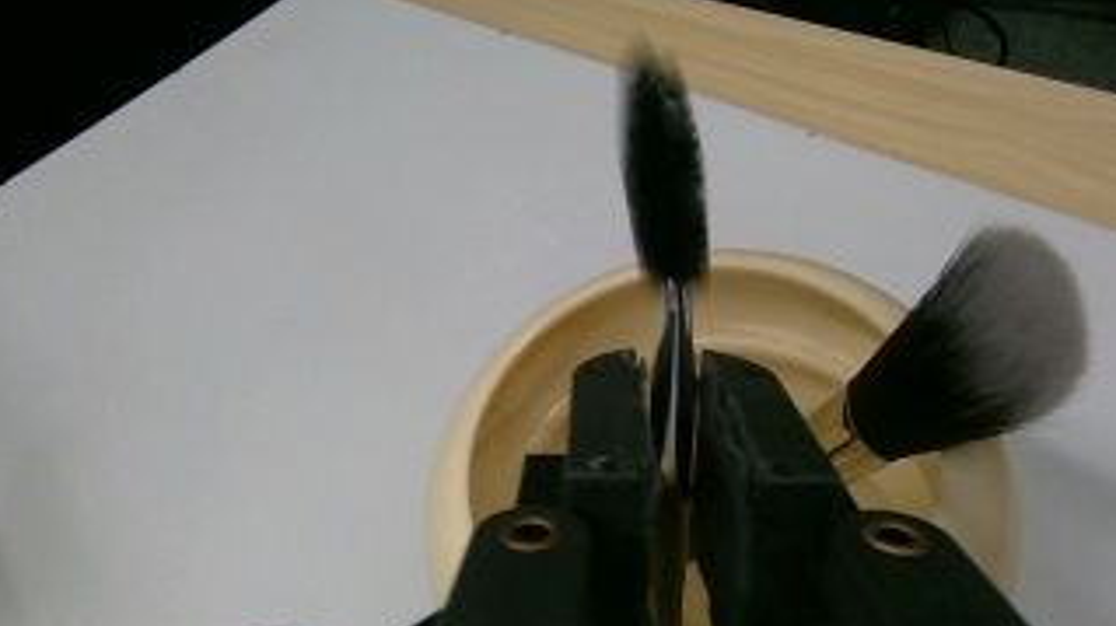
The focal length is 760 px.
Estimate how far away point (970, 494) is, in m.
0.117
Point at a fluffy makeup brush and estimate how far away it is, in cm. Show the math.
Pixel: (974, 365)
Opposite edges: (889, 461), (1066, 263)
Span in the image = √((1066 − 889)² + (461 − 263)²) = 266 px
Physical span ≈ 3.7 cm
Depth = focal length × physical span ÷ span in the image = 760 × 3.7 ÷ 266 = 10.6 cm
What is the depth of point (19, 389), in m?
0.341
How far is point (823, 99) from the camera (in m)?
0.358
